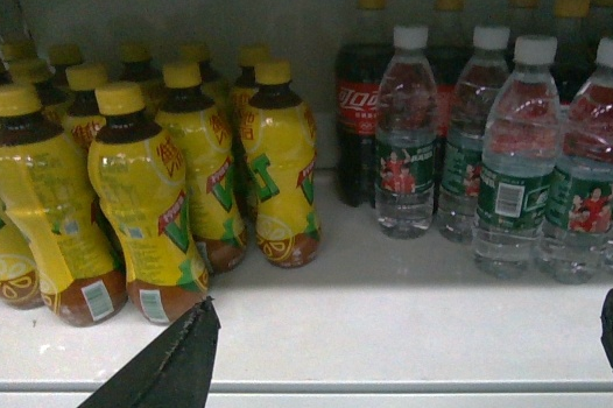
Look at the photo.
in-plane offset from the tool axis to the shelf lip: left by 1.3 inches, down by 9.3 inches
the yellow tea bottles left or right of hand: left
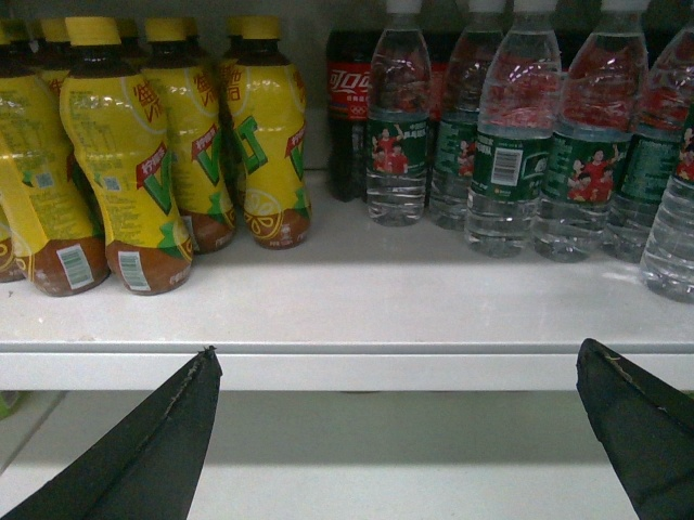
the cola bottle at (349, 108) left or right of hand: left
